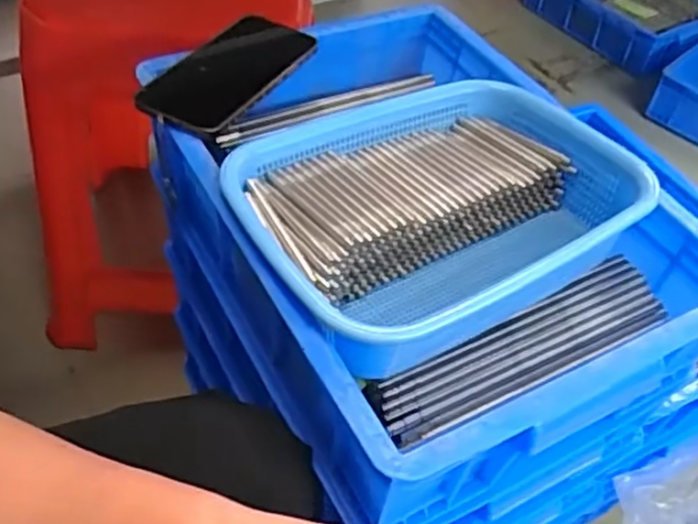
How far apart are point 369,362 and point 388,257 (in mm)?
103

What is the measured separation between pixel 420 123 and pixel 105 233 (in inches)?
35.66

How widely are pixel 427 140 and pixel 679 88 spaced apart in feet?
3.66

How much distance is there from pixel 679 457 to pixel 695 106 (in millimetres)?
898

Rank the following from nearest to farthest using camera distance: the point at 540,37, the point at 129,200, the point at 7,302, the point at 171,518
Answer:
the point at 171,518 → the point at 7,302 → the point at 129,200 → the point at 540,37

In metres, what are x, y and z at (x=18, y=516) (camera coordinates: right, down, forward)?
(-0.148, 0.114, 0.313)

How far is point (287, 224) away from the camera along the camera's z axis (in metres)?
0.48

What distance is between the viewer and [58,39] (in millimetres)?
681

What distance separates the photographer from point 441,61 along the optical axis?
68.0 centimetres

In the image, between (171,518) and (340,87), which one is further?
(340,87)

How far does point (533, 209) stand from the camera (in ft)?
1.87

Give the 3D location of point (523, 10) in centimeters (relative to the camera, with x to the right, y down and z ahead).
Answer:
(42.7, -61.5, 170.4)

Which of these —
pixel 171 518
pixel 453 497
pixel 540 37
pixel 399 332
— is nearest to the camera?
pixel 171 518

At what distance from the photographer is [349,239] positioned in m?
0.47

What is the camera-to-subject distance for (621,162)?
525mm

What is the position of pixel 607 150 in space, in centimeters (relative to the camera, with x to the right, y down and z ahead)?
(19.9, -8.6, 53.6)

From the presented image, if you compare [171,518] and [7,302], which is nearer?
[171,518]

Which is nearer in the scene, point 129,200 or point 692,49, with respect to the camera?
point 129,200

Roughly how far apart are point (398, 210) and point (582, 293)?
0.16 metres

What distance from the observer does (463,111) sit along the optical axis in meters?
0.60

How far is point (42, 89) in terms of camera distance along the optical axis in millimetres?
723

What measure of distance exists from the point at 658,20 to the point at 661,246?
147.9 cm

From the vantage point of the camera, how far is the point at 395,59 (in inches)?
26.73
